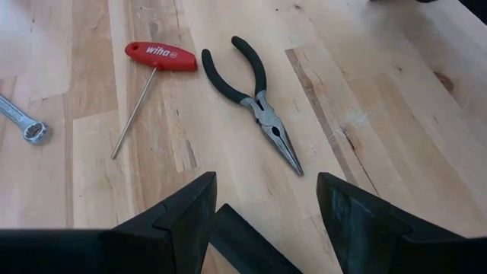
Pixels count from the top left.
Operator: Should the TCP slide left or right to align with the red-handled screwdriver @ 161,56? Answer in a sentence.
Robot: From the hand's current position, the red-handled screwdriver @ 161,56 is to the left.
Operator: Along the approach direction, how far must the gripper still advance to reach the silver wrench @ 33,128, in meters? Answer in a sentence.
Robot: Along the tool axis, the silver wrench @ 33,128 sits beyond the tool tip by 0.119 m.
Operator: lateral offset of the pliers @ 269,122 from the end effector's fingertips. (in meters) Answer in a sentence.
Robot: The off-center distance of the pliers @ 269,122 from the gripper centerline is 0.011 m right.
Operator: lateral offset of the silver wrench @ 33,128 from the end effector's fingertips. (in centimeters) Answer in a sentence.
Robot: The side-to-side move that centers the gripper on the silver wrench @ 33,128 is 20.7 cm left.
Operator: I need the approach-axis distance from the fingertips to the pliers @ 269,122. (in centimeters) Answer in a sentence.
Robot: Along the tool axis, the pliers @ 269,122 sits beyond the tool tip by 11.2 cm.
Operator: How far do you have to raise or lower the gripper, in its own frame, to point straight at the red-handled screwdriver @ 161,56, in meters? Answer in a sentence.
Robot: For the arm to point straight at the red-handled screwdriver @ 161,56, its up/down shift in the gripper's own frame is 0.046 m up.
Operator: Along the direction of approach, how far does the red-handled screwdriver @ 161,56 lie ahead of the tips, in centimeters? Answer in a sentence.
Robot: In the pointing direction, the distance still to close between the jaws and the red-handled screwdriver @ 161,56 is 16.3 cm.
